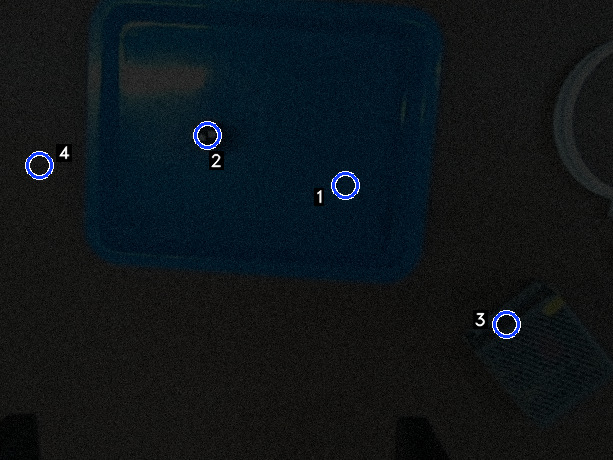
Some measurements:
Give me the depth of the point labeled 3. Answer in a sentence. The point labeled 3 lies at roughly 62.9 cm from the camera.
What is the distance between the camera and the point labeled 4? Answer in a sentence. The camera sees the point labeled 4 at a depth of 59.6 cm.
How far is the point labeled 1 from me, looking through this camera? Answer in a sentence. From the look of it, the point labeled 1 is 62.3 cm from the camera.
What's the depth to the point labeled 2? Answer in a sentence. The picture puts the point labeled 2 at a depth of 55.7 cm.
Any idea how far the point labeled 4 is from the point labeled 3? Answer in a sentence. The 3D distance between the point labeled 4 and the point labeled 3 comes to 50.0 cm.
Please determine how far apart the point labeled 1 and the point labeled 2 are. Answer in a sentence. The actual distance between the point labeled 1 and the point labeled 2 is close to 15.2 cm.
